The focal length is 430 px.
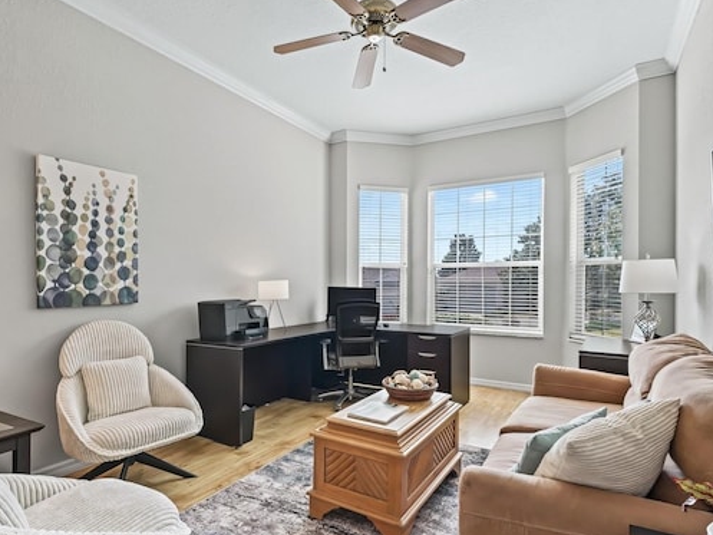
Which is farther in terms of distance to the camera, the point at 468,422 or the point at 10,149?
the point at 468,422

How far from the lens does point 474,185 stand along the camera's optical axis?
509 cm

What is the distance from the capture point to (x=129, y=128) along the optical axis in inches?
122

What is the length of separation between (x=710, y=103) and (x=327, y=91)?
9.60ft

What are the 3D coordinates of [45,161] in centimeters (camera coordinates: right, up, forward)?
(-184, 62, 256)

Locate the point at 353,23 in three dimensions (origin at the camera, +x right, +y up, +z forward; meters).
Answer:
(-0.02, 1.42, 2.61)

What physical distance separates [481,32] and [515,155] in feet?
6.29

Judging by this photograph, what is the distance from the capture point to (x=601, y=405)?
2.56 metres

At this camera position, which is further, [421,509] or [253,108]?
[253,108]

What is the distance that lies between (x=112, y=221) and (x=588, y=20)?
353cm

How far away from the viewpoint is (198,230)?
11.8 feet

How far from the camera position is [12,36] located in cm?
246

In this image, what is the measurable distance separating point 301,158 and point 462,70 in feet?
6.40

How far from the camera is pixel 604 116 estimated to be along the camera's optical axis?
4.10 m

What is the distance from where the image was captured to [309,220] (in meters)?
5.02

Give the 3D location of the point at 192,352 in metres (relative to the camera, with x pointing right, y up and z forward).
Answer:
(-1.29, -0.67, 3.34)

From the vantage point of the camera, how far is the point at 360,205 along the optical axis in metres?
5.34

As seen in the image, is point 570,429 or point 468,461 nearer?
point 570,429

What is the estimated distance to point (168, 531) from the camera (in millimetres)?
1327

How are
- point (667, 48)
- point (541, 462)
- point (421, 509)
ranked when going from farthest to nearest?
1. point (667, 48)
2. point (421, 509)
3. point (541, 462)

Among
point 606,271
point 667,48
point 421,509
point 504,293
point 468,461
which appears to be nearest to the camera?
point 421,509

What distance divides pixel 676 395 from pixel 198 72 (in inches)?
150

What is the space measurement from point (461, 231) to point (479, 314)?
101 centimetres
